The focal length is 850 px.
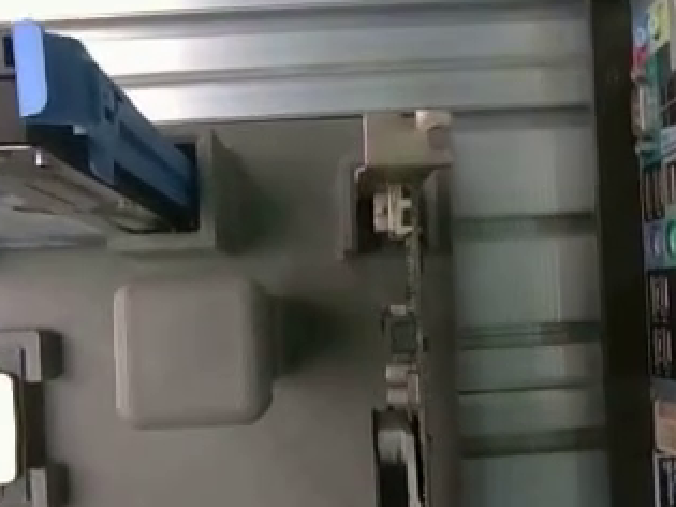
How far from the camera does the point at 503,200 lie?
1.020 ft

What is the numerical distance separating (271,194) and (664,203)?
0.135 meters

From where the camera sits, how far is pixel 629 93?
0.292 meters

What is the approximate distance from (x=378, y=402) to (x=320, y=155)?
92 millimetres

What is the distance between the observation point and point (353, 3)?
31.8 centimetres

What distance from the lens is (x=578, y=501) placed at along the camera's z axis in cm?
30.1

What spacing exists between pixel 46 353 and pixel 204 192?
0.085 m

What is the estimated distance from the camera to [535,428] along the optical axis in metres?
0.304

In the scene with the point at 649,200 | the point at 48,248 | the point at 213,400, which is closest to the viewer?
the point at 213,400

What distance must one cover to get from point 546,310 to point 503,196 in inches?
1.76

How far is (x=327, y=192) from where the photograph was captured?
309 millimetres

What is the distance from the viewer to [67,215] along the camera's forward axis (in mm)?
234

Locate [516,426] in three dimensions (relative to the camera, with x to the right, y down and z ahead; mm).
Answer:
(66, 64, 305)

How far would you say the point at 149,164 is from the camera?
22.4cm

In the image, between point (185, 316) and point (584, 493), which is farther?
point (584, 493)

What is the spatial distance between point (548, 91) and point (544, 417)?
4.73 inches

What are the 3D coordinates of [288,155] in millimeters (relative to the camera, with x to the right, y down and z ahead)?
(-17, -35, 310)

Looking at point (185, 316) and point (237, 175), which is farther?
point (237, 175)

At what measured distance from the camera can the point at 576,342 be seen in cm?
30.6

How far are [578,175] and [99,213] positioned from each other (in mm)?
172

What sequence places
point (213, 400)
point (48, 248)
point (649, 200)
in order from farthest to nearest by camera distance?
point (48, 248)
point (649, 200)
point (213, 400)

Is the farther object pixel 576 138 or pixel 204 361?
pixel 576 138

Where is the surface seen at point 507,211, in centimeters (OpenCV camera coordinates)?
(6.3, -1.5, 31.1)
